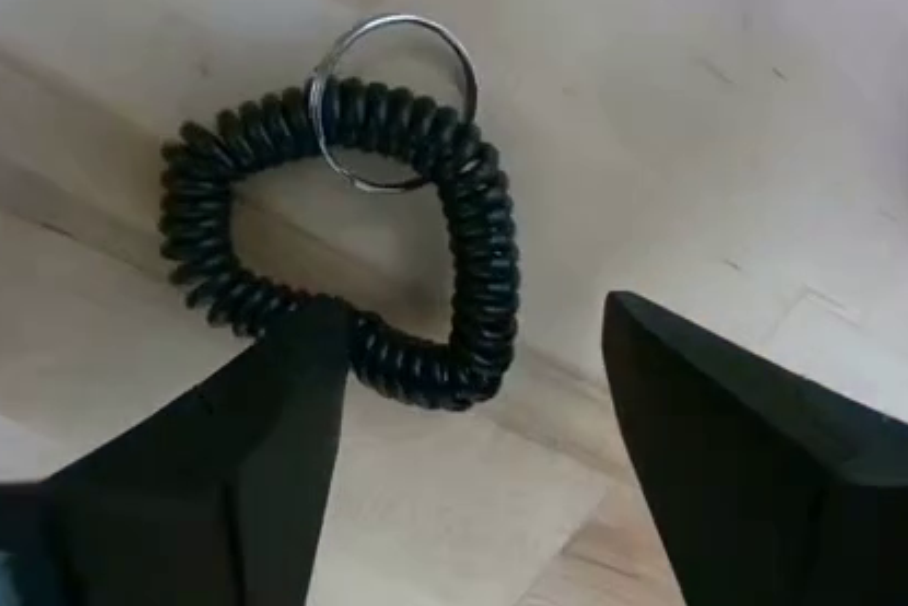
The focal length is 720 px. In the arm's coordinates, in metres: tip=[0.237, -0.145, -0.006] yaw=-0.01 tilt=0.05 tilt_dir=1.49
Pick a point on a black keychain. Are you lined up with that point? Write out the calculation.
Black keychain: at (346, 248)
Spot straight below the gripper: (488, 327)
Error right in the picture ≈ -0.022 m
Error up in the picture ≈ 0.012 m
Picture right, in the arm's axes = (cos(yaw), sin(yaw)) = (cos(-0.01), sin(-0.01)) = (1.000, -0.010)
Picture up, in the arm's axes = (-sin(yaw), cos(yaw)) = (0.010, 1.000)
Move = error right × picture right + error up × picture up = -0.022 × (1.000, -0.010) + 0.012 × (0.010, 1.000) = (-0.022, 0.012) m
Goal = tip + move = (0.237, -0.145) + (-0.022, 0.012) = (0.215, -0.133) m
Distance to move = √((-0.022)² + 0.012²) = 0.025 m
Lined up (within 0.02 m)? 0.025 ≥ 0.02, so no
